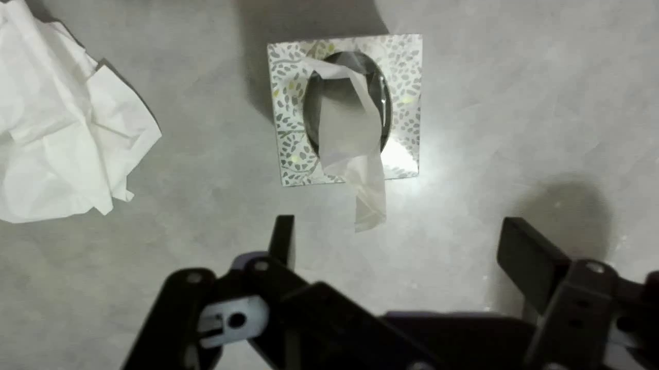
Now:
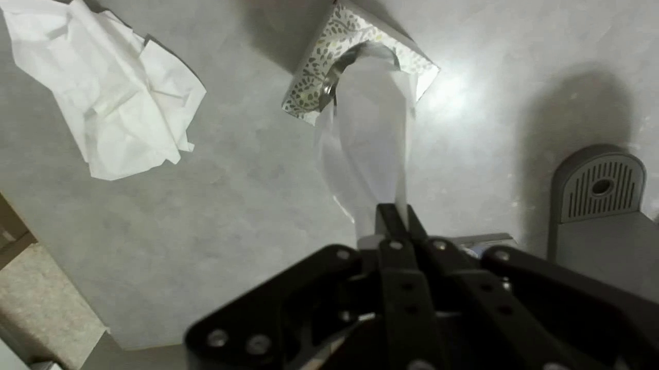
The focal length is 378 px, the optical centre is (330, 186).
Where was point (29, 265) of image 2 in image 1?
out of view
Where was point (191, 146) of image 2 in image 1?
[130, 195]
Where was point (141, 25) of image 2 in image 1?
[98, 47]
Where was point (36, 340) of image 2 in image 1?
out of view
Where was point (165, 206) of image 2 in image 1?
[80, 262]
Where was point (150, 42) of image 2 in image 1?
[104, 67]
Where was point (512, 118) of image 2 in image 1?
[495, 217]
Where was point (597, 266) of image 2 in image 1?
out of view
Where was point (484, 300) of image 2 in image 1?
on the gripper
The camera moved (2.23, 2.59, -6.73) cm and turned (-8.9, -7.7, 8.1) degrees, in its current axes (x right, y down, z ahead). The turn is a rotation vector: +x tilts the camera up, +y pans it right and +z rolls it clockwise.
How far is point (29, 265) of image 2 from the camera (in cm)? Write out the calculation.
In image 1: out of view, so can't triangulate
Depth ≈ 183.0 cm
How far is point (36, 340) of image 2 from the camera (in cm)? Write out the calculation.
In image 1: out of view, so can't triangulate
Depth ≈ 211.9 cm
